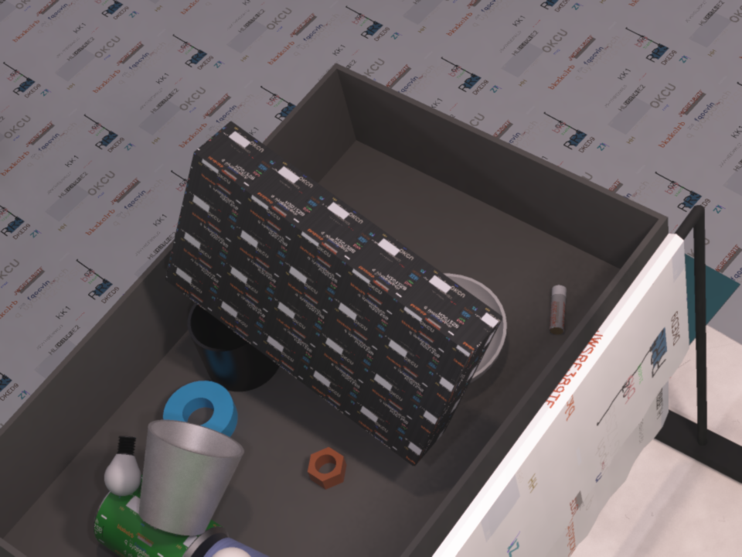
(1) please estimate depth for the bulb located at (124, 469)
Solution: ~1.5 m.
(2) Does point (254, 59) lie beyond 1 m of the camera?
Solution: Yes.
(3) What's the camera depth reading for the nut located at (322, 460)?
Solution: ~1.6 m.
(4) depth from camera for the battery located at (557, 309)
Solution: ~1.7 m.
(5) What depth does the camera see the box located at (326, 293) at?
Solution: ~1.4 m.
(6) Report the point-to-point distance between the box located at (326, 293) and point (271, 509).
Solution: ~0.3 m.
